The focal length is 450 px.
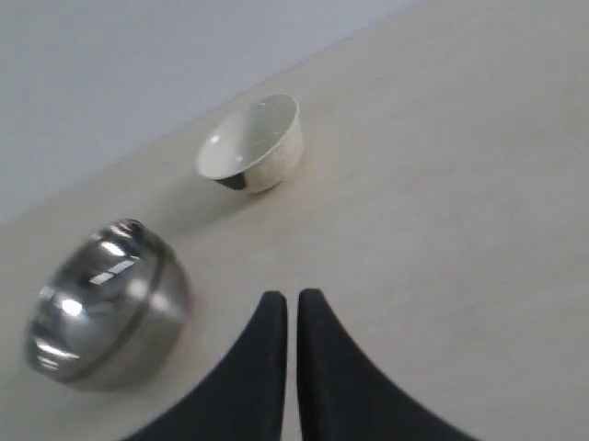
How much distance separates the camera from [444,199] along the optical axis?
339 mm

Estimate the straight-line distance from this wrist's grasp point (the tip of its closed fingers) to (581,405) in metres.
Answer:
0.173

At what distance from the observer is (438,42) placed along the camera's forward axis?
0.503 meters

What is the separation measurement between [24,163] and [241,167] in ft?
1.569

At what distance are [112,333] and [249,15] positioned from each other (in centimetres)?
44.4

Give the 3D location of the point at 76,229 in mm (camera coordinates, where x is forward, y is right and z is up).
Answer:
(691, -327, -41)

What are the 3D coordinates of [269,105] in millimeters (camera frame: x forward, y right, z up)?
(493, -26, 106)

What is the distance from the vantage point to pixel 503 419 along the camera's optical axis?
0.224m

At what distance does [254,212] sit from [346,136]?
0.123 m

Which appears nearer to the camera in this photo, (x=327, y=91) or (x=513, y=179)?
(x=513, y=179)

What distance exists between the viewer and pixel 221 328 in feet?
1.247

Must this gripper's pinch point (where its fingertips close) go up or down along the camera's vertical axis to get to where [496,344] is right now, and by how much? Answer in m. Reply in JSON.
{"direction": "down", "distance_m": 0.046}

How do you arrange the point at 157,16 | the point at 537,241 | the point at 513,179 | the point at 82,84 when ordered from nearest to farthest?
the point at 537,241 < the point at 513,179 < the point at 157,16 < the point at 82,84

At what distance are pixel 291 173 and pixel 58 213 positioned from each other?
50.7cm

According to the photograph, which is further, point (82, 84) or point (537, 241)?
point (82, 84)

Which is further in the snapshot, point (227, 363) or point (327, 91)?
point (327, 91)

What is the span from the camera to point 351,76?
0.552m

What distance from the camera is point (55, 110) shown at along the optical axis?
2.312 ft

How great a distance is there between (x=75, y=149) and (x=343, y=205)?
549mm

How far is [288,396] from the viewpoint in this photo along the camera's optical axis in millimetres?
99

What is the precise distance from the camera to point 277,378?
76 millimetres

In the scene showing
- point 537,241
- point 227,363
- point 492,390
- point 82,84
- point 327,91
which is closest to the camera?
point 227,363

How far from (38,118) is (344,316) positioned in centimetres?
62.4

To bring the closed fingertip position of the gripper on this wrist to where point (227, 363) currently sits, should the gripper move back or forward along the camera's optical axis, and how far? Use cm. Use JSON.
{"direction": "back", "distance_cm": 3.9}

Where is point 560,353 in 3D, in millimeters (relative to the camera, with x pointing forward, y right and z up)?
(230, 135, -76)

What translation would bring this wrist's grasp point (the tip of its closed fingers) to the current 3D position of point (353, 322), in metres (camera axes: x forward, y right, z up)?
(0.190, 0.042, -0.050)

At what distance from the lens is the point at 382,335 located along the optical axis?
291mm
